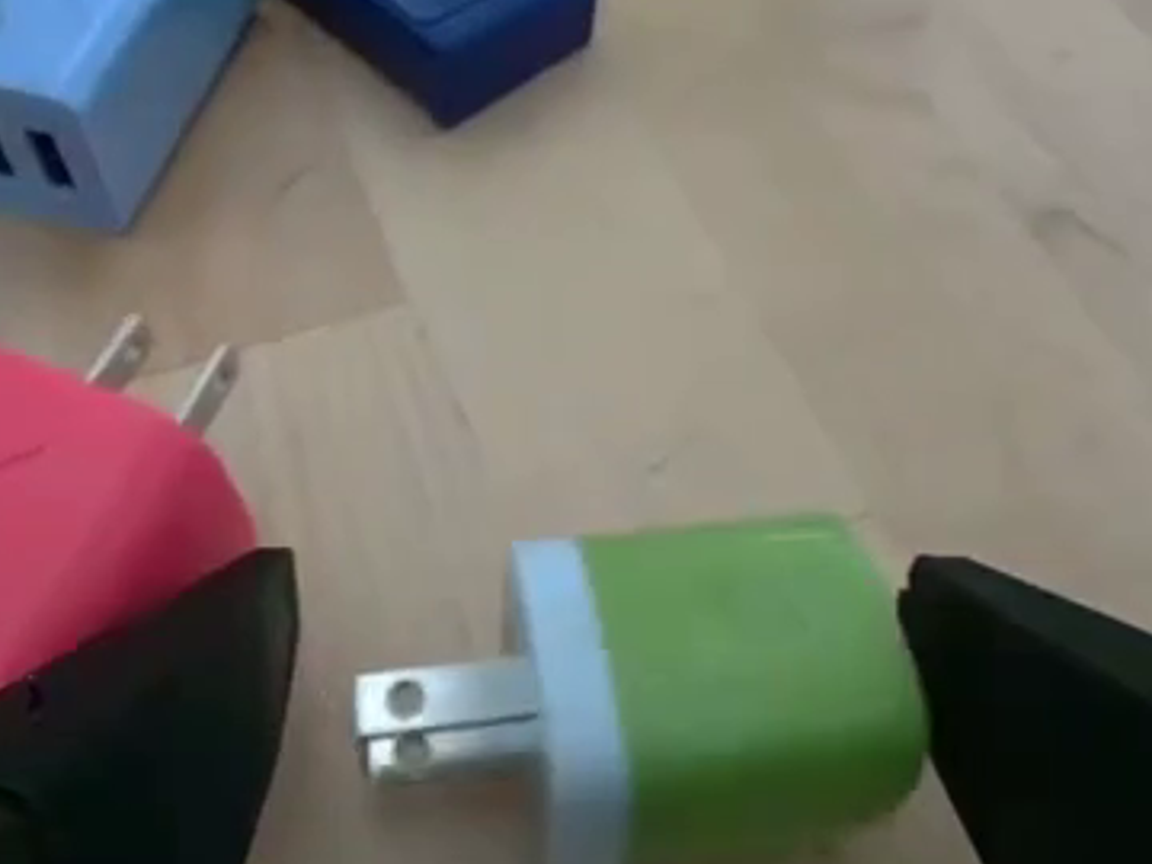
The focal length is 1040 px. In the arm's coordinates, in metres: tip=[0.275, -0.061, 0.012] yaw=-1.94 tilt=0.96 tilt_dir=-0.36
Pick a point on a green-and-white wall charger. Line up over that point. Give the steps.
Green-and-white wall charger: at (696, 692)
Going straight down, the gripper lands at: (592, 587)
Gap right in the image ≈ 0.008 m
Gap up in the image ≈ -0.014 m
Image right, in the arm's axes = (cos(yaw), sin(yaw)) = (cos(-1.94), sin(-1.94)) = (-0.361, -0.933)
Image up, in the arm's axes = (-sin(yaw), cos(yaw)) = (0.933, -0.361)
Move = gap right × image right + gap up × image up = 0.008 × (-0.361, -0.933) + (-0.014) × (0.933, -0.361) = (-0.016, -0.002) m
Target = tip + move = (0.275, -0.061) + (-0.016, -0.002) = (0.259, -0.063) m
Length of the move = √((-0.016)² + (-0.002)²) = 0.016 m
Lined up before moving (within 0.02 m)? 0.016 < 0.02, so yes
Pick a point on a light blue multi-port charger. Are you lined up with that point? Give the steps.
Light blue multi-port charger: at (40, 8)
Going straight down, the gripper lands at: (592, 587)
Gap right in the image ≈ -0.075 m
Gap up in the image ≈ 0.083 m
Image right, in the arm's axes = (cos(yaw), sin(yaw)) = (cos(-1.94), sin(-1.94)) = (-0.361, -0.933)
Image up, in the arm's axes = (-sin(yaw), cos(yaw)) = (0.933, -0.361)
Move = gap right × image right + gap up × image up = -0.075 × (-0.361, -0.933) + 0.083 × (0.933, -0.361) = (0.105, 0.040) m
Target = tip + move = (0.275, -0.061) + (0.105, 0.040) = (0.380, -0.021) m
Length of the move = √(0.105² + 0.040²) = 0.112 m
Lined up (within 0.02 m)? 0.112 ≥ 0.02, so no
